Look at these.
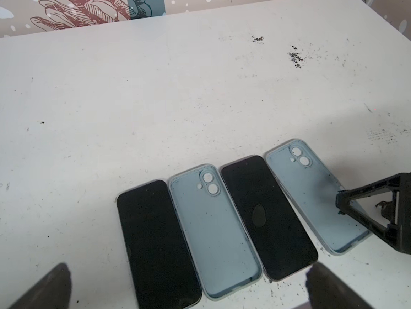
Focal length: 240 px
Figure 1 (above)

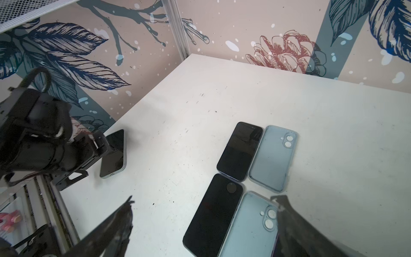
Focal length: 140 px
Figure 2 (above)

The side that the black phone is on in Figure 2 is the left.
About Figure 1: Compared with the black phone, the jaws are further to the left in the image.
